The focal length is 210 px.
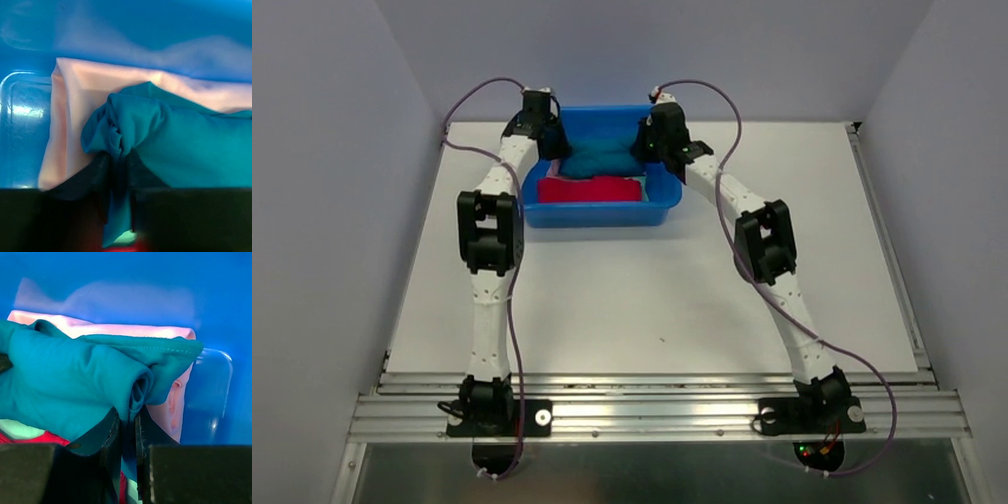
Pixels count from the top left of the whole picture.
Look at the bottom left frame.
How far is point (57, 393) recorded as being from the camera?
16.8cm

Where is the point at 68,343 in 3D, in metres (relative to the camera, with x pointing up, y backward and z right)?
(0.027, -0.166, -0.045)

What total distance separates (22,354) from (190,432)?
0.16m

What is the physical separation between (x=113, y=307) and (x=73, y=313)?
59 millimetres

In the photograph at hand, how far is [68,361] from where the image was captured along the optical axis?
0.16 m

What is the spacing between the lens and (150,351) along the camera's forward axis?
0.455 ft

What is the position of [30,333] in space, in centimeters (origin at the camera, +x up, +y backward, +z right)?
(4.0, -19.4, -8.7)

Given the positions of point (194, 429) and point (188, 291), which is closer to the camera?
point (188, 291)

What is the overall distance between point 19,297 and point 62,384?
0.440 feet

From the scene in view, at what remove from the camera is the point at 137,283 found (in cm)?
14.3

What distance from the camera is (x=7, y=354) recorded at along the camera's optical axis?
0.704 ft

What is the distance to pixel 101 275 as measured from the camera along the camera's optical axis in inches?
5.82

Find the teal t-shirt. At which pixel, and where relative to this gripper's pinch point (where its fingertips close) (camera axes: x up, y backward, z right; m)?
(63, 384), offset (0.016, -0.013, -0.051)

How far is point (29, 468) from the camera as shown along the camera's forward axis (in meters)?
0.04

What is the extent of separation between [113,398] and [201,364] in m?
0.10

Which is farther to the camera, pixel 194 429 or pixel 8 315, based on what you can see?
pixel 8 315

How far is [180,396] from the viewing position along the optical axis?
0.17 metres

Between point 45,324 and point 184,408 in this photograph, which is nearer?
point 184,408
